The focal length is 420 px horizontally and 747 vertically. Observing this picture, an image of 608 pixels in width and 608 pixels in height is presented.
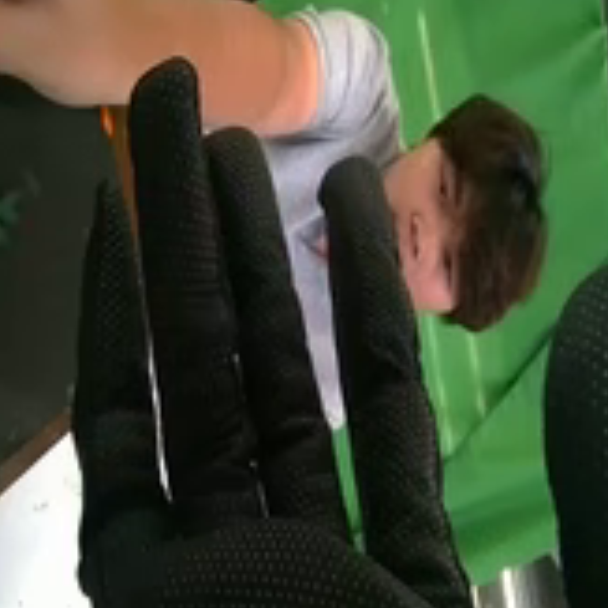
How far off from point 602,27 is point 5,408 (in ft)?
4.903

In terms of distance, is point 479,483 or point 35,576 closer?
point 35,576

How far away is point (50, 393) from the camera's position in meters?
0.223

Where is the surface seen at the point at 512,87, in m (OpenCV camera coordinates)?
(0.594, -0.347, 1.260)

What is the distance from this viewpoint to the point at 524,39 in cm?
123.8

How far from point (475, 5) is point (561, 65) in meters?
0.273

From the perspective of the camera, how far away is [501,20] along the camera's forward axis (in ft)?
3.995

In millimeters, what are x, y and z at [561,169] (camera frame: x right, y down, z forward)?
(744, -218, 1280)

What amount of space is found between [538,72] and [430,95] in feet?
1.033

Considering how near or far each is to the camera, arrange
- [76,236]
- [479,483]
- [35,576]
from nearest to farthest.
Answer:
[35,576] < [76,236] < [479,483]

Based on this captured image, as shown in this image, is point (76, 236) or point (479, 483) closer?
point (76, 236)

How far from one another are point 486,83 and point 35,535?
51.33 inches

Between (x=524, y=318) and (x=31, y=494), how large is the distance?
4.554ft

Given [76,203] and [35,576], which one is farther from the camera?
[76,203]

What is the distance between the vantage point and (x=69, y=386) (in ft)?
0.784

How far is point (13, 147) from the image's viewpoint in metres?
0.230

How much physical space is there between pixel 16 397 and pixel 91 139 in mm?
147

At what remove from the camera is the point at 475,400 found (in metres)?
1.338

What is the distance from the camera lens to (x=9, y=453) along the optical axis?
0.190 m

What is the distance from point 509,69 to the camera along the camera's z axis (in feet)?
4.104

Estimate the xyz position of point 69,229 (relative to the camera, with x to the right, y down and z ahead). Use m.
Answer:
(-0.154, -0.028, 0.266)

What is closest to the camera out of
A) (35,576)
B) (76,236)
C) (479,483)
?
(35,576)

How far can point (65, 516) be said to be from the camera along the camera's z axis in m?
0.216
